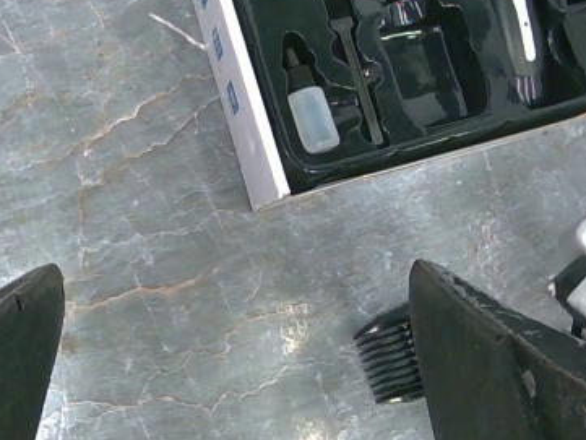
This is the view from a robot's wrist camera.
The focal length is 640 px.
Operator: how far is it the surface at (23,362) to the surface at (331,280)
[1] 26 cm
[2] 15 cm
Robot: 1
Operator: distance the surface at (564,280) and the surface at (245,33)
[1] 18 cm
[2] 12 cm
[3] 8 cm
Robot: 1
Operator: How much distance separates the camera from the surface at (245,33)?
[1] 30 cm
[2] 65 cm
Robot: 1
Operator: Judge whether the surface at (4,403) lies more than 17 cm away from the camera.
[1] Yes
[2] No
Robot: 2
Operator: Please estimate how far the surface at (520,20) lies from the surface at (249,390).
[1] 25 cm
[2] 17 cm
Robot: 1
Operator: Please tell me whether the surface at (23,362) or the surface at (249,390) is farther from the camera.
[1] the surface at (23,362)
[2] the surface at (249,390)
Robot: 2
